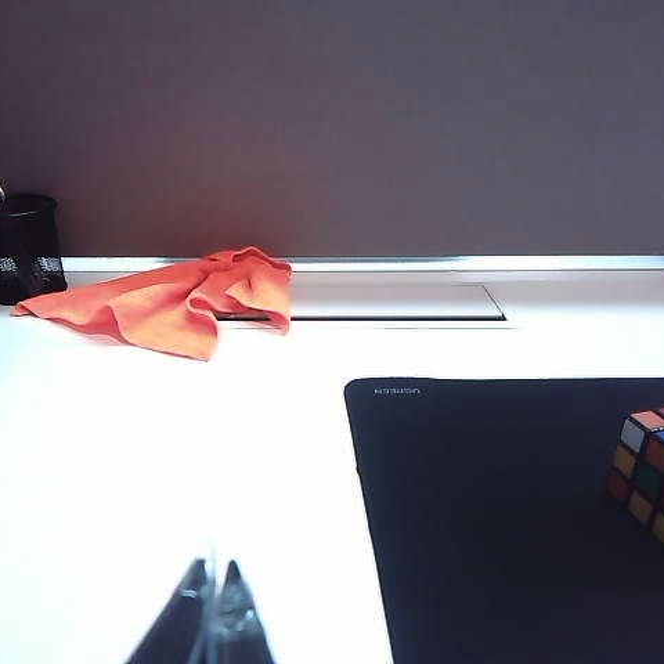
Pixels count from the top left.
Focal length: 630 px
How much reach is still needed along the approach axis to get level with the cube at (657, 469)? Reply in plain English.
Only counting the approach direction, the cube at (657, 469) is forward of the fingertip plane by 21.1 centimeters.
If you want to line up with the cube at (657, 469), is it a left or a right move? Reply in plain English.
With the gripper as reference, the cube at (657, 469) sits to the right.
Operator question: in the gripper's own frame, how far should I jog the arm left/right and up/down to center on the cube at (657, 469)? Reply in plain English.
Aligning the claw with the cube at (657, 469) in the end effector's frame takes 22.3 centimeters right and 16.0 centimeters down.
